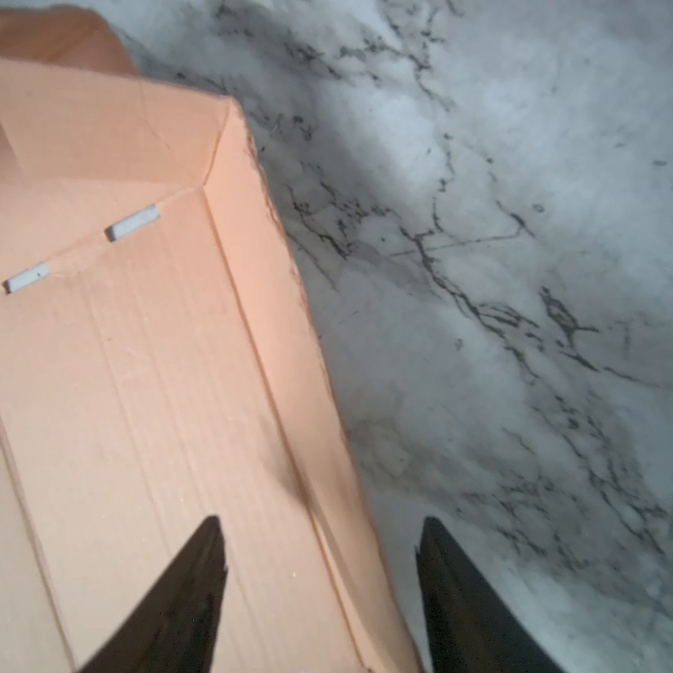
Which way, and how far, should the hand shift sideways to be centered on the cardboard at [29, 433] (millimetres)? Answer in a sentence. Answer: I'd say 104 mm to the left.
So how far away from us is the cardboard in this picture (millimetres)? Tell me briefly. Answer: 132 mm.
